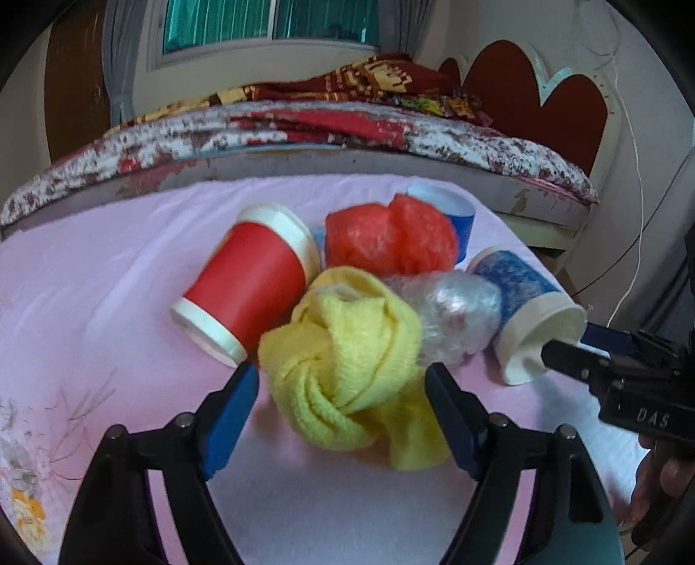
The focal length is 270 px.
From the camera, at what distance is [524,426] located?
4.90 inches

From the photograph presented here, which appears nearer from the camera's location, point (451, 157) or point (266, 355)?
point (266, 355)

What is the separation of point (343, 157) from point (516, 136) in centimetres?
103.6

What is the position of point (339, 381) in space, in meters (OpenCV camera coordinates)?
(-0.001, 0.030, 0.092)

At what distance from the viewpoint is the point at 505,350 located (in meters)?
0.132

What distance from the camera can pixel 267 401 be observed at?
0.137 meters

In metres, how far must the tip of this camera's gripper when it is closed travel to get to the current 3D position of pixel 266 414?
0.050

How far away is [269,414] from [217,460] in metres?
0.068

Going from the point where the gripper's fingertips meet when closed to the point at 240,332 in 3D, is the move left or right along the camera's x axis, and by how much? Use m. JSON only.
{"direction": "left", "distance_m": 0.049}

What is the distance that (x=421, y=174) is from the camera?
1.496 feet

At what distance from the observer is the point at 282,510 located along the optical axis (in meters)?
0.094

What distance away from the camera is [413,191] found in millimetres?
235

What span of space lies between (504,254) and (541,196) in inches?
24.43

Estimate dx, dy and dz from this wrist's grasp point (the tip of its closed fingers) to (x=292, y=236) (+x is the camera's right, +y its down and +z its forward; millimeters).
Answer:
(-27, -68, 13)

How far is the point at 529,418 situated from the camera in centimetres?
12.8

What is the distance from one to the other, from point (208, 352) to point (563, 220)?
0.968m

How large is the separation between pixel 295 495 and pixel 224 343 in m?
0.082

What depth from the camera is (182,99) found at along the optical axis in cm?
116.1

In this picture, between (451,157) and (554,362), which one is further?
(451,157)

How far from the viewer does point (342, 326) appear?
0.095 metres

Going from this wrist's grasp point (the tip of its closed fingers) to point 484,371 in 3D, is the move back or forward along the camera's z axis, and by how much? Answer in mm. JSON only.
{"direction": "forward", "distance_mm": 25}

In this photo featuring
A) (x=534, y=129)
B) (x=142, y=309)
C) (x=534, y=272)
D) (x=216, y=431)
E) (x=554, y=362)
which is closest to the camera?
(x=216, y=431)

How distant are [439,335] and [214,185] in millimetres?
369

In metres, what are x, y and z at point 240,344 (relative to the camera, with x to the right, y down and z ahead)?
(-0.050, 0.024, 0.125)

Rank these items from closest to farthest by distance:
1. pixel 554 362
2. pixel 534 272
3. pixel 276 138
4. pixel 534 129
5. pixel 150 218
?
pixel 554 362
pixel 534 272
pixel 150 218
pixel 276 138
pixel 534 129

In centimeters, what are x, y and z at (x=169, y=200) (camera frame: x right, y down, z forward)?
(-24.7, -13.8, 30.7)
